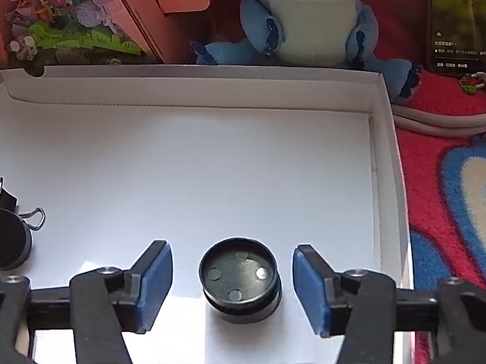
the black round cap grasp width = 0.034 meters
